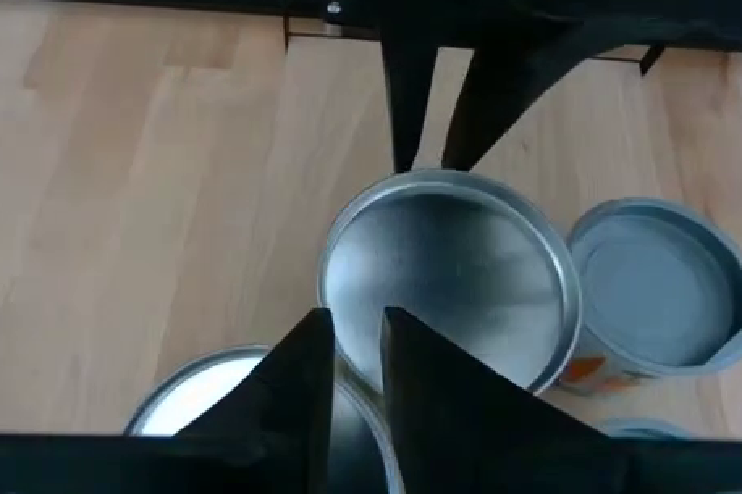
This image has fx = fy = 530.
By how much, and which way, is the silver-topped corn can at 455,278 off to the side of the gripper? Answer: right: 3.1 centimetres
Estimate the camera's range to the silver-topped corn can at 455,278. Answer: ~14.5 centimetres
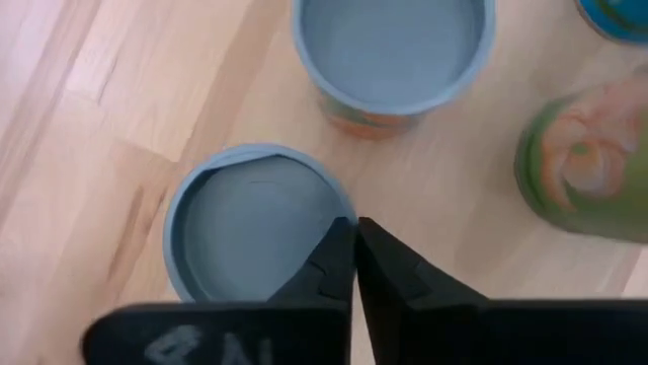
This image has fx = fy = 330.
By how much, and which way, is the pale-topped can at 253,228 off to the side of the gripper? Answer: left: 3.4 centimetres
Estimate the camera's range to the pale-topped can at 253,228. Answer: ~11.4 centimetres
